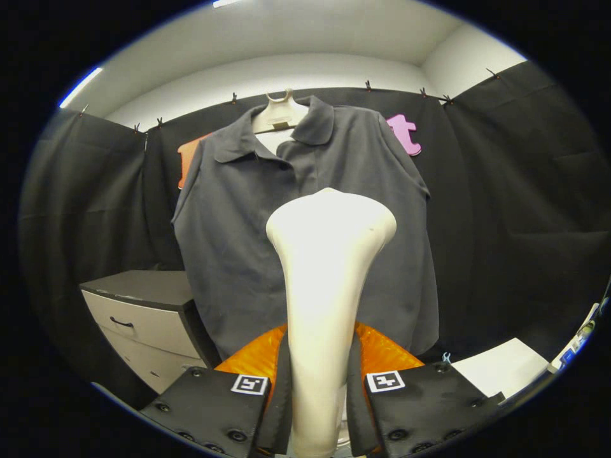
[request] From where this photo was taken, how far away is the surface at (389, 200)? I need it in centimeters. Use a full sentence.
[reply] From the viewpoint of this photo, the surface at (389, 200) is 29.9 centimeters away.
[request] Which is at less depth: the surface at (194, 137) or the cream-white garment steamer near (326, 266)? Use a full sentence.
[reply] Of the surface at (194, 137) and the cream-white garment steamer near (326, 266), the shallower in depth is the cream-white garment steamer near (326, 266).
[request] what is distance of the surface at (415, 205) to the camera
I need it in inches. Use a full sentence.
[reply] From where the picture was taken, the surface at (415, 205) is about 11.2 inches away.
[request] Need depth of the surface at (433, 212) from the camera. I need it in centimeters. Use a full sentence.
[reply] From the viewpoint of this photo, the surface at (433, 212) is 93.4 centimeters away.
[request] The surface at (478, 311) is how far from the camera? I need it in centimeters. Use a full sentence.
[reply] The distance between the lens and the surface at (478, 311) is 79.3 centimeters.
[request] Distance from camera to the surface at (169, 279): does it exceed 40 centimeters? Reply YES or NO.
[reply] YES.
